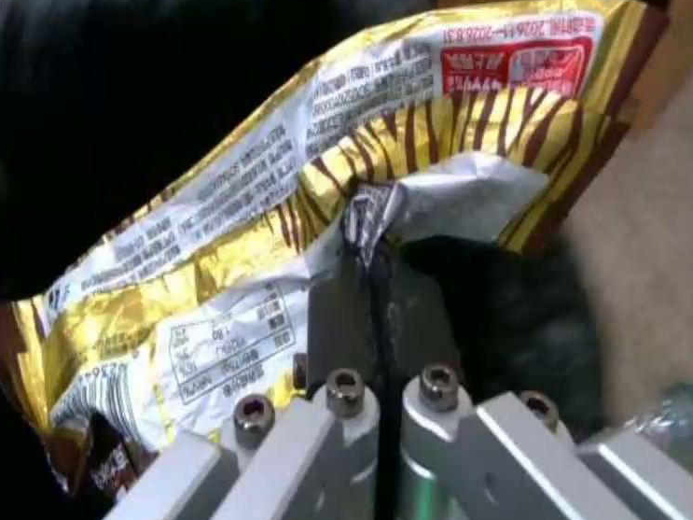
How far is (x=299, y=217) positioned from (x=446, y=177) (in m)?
0.045

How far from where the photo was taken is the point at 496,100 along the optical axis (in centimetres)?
13.4

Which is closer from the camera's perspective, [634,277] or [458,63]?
[458,63]

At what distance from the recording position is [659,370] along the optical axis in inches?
20.79

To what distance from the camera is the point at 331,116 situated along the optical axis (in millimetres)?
137

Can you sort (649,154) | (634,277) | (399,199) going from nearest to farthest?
(399,199)
(634,277)
(649,154)

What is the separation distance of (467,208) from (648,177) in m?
0.703

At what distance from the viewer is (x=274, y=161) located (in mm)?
141

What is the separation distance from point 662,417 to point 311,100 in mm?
477

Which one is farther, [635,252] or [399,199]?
[635,252]

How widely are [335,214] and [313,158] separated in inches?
0.57

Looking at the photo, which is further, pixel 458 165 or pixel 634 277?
pixel 634 277

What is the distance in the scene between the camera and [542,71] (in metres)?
0.131

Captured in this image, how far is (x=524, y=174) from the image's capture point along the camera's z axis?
0.437 ft

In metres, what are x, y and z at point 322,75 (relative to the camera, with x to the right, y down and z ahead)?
(-0.007, -0.041, 0.136)

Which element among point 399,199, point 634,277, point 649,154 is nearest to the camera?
point 399,199

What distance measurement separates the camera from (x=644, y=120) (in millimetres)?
735

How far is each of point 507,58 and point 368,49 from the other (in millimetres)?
39

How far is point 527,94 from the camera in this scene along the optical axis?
13.2cm

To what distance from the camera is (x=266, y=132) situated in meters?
0.140

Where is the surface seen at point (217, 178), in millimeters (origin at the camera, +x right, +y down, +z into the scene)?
(-42, -20, 144)

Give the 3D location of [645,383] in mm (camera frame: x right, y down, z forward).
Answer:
(335, 104, 521)

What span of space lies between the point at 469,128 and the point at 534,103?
0.059 feet
